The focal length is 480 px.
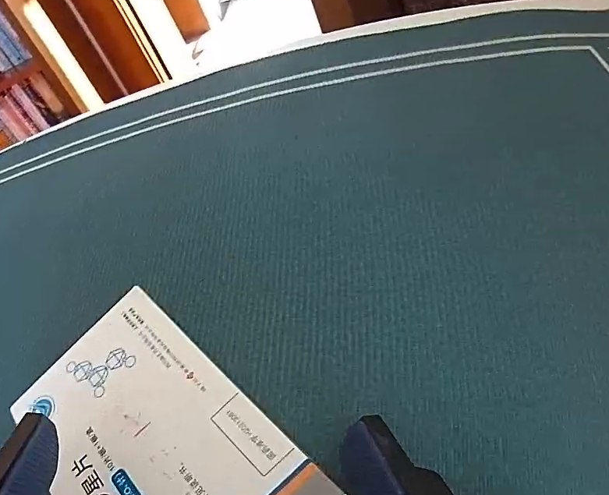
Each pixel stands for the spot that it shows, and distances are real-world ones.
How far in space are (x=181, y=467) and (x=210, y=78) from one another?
0.214 m

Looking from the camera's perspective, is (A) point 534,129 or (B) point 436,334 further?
(A) point 534,129

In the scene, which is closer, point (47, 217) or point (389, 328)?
point (389, 328)

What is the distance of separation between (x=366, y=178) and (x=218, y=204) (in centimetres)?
6.0

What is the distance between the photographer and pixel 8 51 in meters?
0.998

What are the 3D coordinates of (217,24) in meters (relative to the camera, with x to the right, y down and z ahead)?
(-0.409, -1.204, 2.359)

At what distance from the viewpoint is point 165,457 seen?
4.55 inches

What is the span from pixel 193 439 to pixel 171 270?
0.076 metres

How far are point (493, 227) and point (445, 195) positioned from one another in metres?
0.022

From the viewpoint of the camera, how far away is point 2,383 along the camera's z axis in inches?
6.44

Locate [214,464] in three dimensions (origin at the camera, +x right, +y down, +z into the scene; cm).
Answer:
(-2.1, 5.5, 11.1)

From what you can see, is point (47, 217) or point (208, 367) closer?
point (208, 367)

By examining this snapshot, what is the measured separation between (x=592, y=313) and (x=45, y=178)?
0.271 meters

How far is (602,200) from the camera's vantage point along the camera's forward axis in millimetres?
148

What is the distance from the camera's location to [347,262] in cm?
16.0

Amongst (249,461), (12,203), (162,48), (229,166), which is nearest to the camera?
(249,461)

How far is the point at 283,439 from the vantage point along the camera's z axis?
0.367ft

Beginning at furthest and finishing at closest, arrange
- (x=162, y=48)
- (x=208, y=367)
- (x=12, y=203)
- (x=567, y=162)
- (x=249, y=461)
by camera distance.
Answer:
(x=162, y=48) > (x=12, y=203) > (x=567, y=162) > (x=208, y=367) > (x=249, y=461)

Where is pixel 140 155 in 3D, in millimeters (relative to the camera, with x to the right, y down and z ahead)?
(-81, -48, 230)

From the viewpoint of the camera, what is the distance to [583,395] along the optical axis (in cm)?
11.4

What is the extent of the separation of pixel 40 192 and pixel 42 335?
103mm

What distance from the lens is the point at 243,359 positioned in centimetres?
14.7

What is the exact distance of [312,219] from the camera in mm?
175
